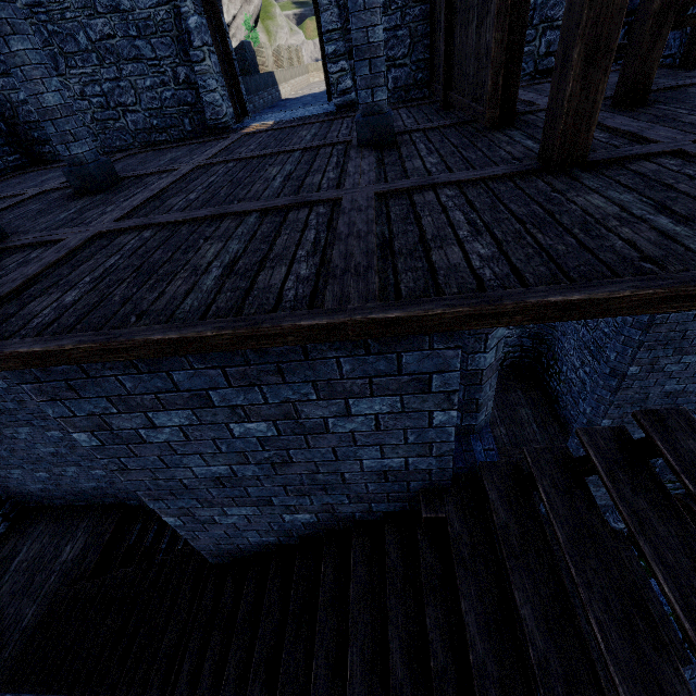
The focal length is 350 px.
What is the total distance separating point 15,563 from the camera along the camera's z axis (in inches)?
329

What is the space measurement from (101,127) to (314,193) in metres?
9.73

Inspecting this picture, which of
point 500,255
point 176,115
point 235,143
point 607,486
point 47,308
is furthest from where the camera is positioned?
point 176,115

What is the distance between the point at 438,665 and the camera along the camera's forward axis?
7.79 feet

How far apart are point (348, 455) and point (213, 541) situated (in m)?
2.47

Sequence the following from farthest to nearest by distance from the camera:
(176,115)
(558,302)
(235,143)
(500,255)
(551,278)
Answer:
(176,115)
(235,143)
(500,255)
(551,278)
(558,302)

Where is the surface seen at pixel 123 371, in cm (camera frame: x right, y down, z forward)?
(-147, 15, 229)

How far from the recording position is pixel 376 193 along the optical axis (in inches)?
134

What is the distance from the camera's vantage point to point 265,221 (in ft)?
10.8

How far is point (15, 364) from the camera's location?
217cm

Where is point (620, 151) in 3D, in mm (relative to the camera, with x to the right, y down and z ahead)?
(2520, -1816, 3219)

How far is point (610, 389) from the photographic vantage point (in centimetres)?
664

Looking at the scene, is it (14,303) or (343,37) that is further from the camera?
(343,37)

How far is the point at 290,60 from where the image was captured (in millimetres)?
20484

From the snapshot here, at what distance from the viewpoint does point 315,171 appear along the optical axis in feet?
14.8

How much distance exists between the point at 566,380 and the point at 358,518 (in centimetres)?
1114

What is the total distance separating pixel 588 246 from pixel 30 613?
11.7 metres

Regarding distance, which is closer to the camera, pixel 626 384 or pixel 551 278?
pixel 551 278

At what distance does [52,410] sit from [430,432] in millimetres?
2808

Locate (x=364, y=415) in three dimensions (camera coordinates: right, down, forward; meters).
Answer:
(0.12, 0.48, 2.47)

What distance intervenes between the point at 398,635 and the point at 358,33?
20.8 feet

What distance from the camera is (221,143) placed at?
7.62m

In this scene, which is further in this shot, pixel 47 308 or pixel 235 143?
pixel 235 143
